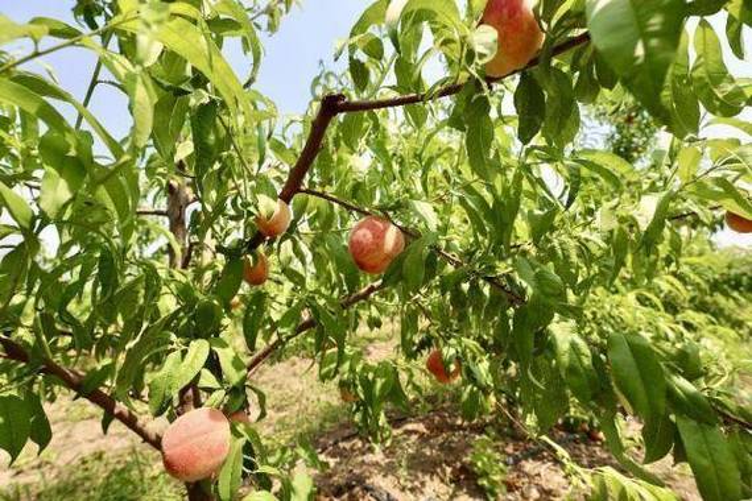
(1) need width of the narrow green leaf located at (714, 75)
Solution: ~3.3 centimetres
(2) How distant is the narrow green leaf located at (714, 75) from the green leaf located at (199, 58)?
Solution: ~45.2 centimetres
